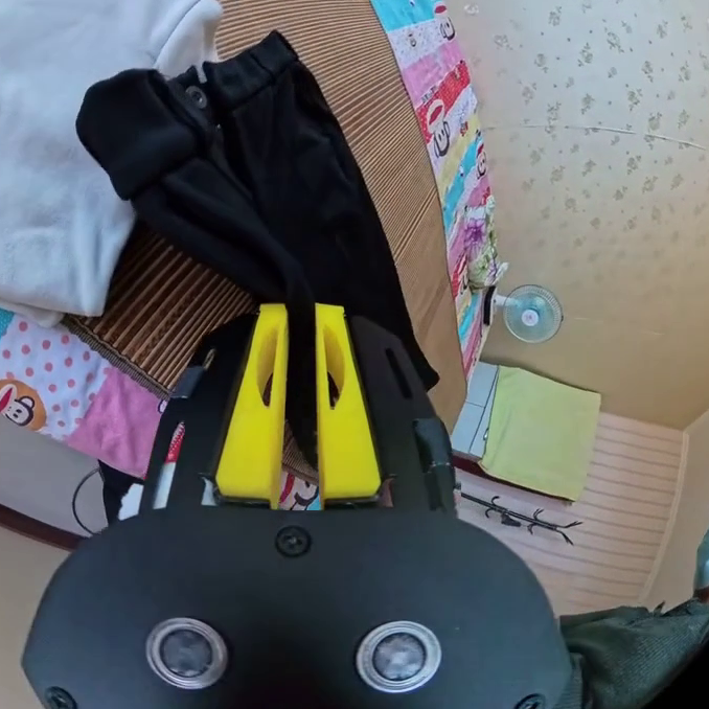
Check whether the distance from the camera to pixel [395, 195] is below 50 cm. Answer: Nope.
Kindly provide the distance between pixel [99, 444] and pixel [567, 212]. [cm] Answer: 187.0
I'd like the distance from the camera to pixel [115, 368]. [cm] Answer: 26.0
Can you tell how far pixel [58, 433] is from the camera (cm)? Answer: 21.4
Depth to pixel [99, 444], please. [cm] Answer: 25.5
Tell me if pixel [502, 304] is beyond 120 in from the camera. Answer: Nope.
